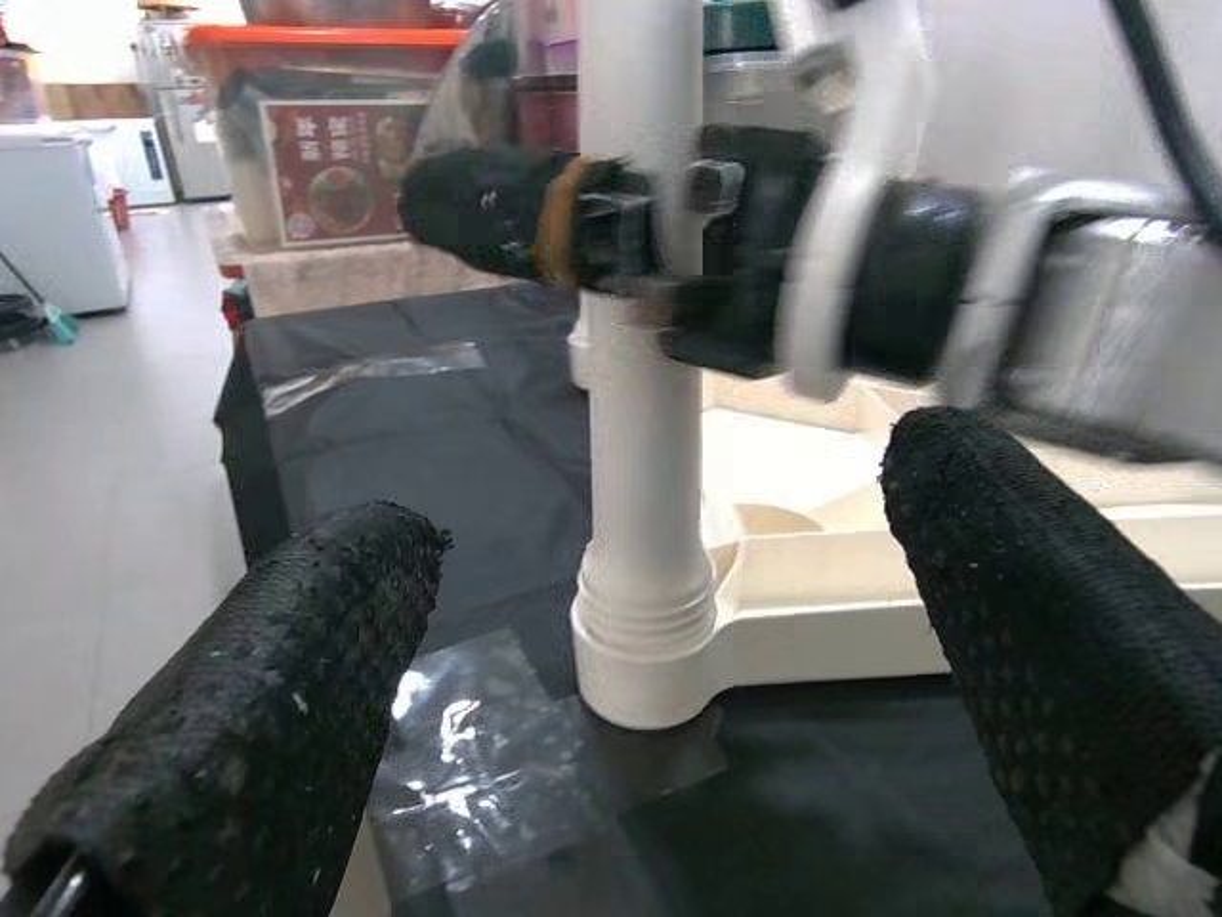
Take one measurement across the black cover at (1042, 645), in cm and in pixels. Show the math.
True size ≈ 2.4 cm
Endpoints: (956, 680), (1179, 590)
Size in pixels = √((1179 - 956)² + (680 - 590)²) = 240 px
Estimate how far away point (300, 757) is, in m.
0.064
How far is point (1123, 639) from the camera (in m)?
0.062
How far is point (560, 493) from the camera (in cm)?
43.8
